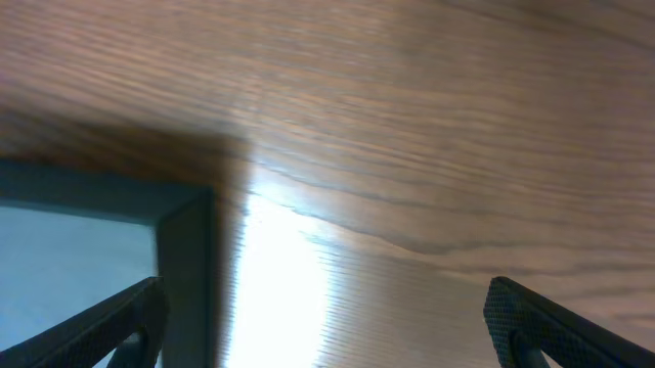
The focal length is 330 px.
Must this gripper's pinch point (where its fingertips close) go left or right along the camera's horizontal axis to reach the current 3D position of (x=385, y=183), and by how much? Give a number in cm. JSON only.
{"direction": "right", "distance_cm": 4.7}

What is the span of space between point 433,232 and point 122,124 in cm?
26.4

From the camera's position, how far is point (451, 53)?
22.9 centimetres

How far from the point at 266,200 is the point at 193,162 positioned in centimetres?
6.6

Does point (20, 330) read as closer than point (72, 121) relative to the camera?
Yes

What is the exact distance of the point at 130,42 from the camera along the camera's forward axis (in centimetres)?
24.9

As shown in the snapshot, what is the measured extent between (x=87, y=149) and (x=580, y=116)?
0.380 m

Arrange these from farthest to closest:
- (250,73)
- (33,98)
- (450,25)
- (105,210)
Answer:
(33,98) → (250,73) → (450,25) → (105,210)

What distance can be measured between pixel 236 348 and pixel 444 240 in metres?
0.213

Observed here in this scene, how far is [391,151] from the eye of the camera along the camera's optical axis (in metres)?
0.250

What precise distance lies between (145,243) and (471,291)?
24.5cm

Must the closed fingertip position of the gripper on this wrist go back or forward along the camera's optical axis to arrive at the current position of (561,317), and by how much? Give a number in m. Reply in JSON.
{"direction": "back", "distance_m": 0.024}

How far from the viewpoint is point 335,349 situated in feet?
0.979

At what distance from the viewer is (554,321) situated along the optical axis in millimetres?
70

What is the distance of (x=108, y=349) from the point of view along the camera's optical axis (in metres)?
0.071

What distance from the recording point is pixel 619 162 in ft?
0.773

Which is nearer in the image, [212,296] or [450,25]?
[450,25]

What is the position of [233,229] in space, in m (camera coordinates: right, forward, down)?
(-0.076, 0.279, 0.039)

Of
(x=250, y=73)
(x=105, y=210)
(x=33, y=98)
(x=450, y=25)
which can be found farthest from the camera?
(x=33, y=98)

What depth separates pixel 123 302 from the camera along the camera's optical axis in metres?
0.075

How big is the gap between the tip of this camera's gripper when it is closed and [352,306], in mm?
206

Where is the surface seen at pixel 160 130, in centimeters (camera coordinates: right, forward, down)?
(-13.1, 26.3, -4.2)

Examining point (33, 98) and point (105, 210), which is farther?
point (33, 98)

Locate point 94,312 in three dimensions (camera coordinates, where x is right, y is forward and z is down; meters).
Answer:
(-0.048, 0.069, 0.027)

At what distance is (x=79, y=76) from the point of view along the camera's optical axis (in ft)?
0.850

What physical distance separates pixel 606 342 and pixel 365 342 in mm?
258

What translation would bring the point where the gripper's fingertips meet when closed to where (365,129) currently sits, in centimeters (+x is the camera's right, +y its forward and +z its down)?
(3.1, 15.3, -7.5)
